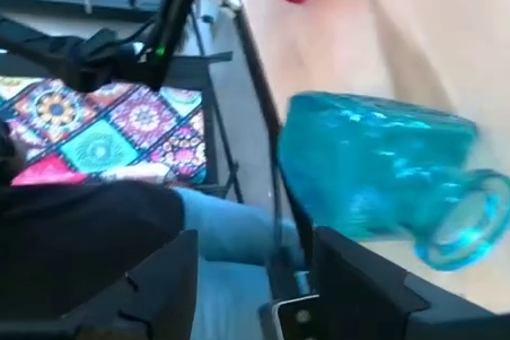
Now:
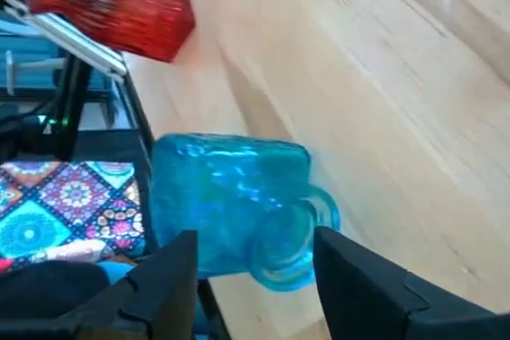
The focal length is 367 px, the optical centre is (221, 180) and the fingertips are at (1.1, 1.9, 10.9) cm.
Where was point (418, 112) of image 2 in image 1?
out of view
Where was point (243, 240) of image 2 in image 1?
[399, 213]
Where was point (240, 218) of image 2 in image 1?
[395, 191]
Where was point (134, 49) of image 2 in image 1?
out of view
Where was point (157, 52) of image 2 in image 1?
out of view
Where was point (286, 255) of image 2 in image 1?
[447, 236]
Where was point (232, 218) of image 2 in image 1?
[388, 191]
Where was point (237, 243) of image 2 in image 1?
[393, 219]
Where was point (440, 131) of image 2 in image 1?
out of view
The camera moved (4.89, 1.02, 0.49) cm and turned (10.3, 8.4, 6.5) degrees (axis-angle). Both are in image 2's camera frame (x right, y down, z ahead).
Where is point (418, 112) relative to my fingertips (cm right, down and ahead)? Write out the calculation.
Match in image 1: out of view, so can't triangulate
Estimated depth ≈ 14.4 cm
Right of the camera = (x - centre x) * depth / focal length = (418 - 221) * 14.4 / 367 = 7.7 cm
Down from the camera = (y - centre y) * depth / focal length = (112 - 180) * 14.4 / 367 = -2.7 cm
From the fingertips = (right, down, depth) - fingertips = (7.7, -2.7, 14.4) - (1.1, 1.9, 10.9) = (6.6, -4.6, 3.5) cm
Between the fingers? no
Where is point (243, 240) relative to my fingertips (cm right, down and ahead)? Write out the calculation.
Match in image 1: (399, 213)
Lens distortion: small
With the camera's turn undone = (399, 213) rotated by (-10.3, -8.4, -6.5) degrees = (346, 260)
Shift in x = 346 - 243 = 103 px
Pixels from centre = 346 - 221 = 125 px
Depth = (focal length * move right - pixels from centre * move ahead) / shift = (367 * 4.89 - 125 * 0.49) / 103 = (1794.63 - 61.25) / 103 = 1733.38 / 103 = 16.8 cm
Right of the camera = (x - centre x) * depth / focal length = (243 - 221) * 16.8 / 367 = 1.0 cm
Down from the camera = (y - centre y) * depth / focal length = (240 - 180) * 16.8 / 367 = 2.7 cm
From the fingertips = (right, down, depth) - fingertips = (1.0, 2.7, 16.8) - (1.1, 1.9, 10.9) = (-0.1, 0.8, 5.9) cm
Between the fingers? no
